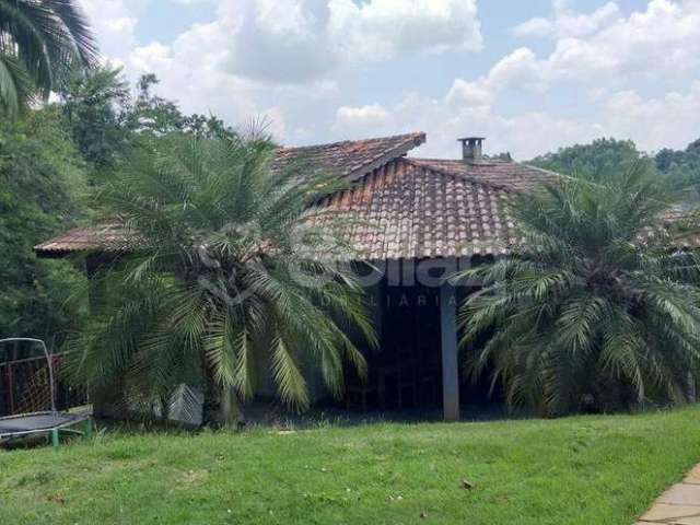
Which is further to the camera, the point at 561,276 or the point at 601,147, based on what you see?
the point at 601,147

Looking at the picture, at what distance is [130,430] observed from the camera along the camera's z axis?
35.3ft

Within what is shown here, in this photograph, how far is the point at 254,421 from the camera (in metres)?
12.2

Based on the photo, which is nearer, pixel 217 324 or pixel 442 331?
pixel 217 324

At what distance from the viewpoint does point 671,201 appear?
420 inches

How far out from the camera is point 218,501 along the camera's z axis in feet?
19.6

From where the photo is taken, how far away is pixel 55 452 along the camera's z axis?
841cm

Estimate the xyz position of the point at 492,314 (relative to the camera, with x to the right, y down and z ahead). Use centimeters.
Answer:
(191, 70, 1042)

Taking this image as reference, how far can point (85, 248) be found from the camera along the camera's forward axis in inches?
449

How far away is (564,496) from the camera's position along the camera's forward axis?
5.72 meters

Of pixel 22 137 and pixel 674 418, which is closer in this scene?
pixel 674 418

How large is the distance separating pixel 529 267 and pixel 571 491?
5065mm

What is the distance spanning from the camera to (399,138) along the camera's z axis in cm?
1634

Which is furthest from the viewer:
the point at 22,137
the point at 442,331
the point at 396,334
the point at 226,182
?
the point at 22,137

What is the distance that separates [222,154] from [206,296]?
195 centimetres

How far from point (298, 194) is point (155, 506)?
17.7ft

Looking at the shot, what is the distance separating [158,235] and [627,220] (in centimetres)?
627

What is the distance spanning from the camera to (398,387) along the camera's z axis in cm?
1400

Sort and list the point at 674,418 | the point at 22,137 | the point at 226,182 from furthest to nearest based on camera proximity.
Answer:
the point at 22,137 > the point at 226,182 > the point at 674,418

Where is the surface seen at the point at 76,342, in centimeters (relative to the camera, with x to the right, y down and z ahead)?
(-365, 107, 1038)

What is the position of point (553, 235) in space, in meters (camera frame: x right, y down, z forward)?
(2.79, -0.37, 10.64)

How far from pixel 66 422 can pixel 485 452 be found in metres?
5.83

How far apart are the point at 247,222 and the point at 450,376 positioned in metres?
4.24
